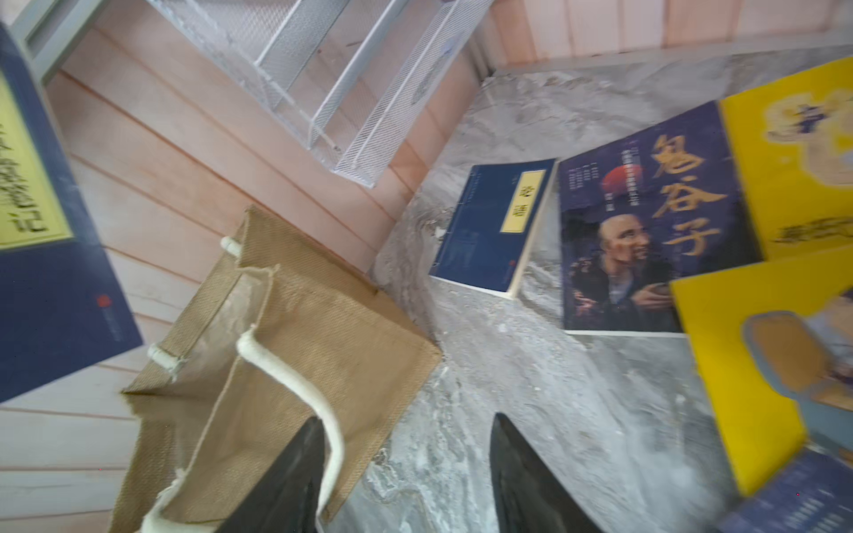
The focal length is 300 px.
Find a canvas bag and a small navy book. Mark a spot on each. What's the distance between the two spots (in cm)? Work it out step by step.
Canvas bag: pixel (282, 300), depth ≈ 23.3 cm
Small navy book: pixel (484, 250), depth ≈ 40.7 cm
Offset in the image plane ≈ 20.5 cm
Depth offset = 40.7 − 23.3 = 17.4 cm
Distance = √(offset in the image plane² + depth offset²) = √(20.5² + 17.4²) = 26.9 cm
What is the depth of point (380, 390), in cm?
34.3
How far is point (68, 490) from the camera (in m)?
0.41
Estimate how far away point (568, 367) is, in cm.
30.5
